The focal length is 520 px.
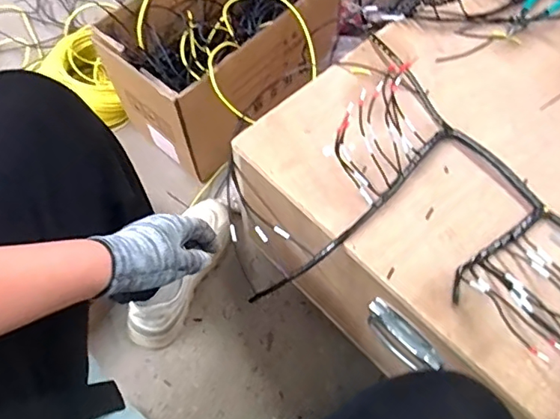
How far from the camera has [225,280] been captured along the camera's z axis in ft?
2.852

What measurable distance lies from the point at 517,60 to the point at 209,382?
2.125 ft

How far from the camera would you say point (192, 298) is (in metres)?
0.861

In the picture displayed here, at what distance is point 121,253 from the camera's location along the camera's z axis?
44.2 centimetres

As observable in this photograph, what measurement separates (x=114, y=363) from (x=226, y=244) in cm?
24.9

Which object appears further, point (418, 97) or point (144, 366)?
point (144, 366)

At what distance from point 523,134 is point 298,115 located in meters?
0.285

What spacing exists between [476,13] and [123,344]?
72.1 cm

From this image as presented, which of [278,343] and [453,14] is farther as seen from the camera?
[278,343]

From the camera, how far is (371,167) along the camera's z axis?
627mm

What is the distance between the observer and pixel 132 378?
0.795 meters

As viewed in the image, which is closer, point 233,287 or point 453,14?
point 453,14

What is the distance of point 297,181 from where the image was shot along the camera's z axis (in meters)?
0.623

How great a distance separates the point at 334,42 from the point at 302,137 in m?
0.396

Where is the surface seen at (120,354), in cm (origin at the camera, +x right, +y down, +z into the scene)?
(-24.0, 21.9, 80.8)

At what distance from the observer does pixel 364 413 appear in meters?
0.378

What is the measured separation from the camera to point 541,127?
0.648 meters

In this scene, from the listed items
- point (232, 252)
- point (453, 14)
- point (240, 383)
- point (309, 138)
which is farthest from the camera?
point (232, 252)

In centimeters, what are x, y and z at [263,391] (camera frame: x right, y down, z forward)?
(-2.4, 27.4, 79.6)

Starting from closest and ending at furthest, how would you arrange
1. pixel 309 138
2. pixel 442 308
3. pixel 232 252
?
pixel 442 308 → pixel 309 138 → pixel 232 252

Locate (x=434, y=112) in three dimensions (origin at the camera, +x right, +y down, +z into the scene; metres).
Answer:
(0.199, -0.125, 0.659)

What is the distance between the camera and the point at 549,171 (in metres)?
0.617

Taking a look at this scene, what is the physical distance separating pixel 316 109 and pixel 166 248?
296 millimetres
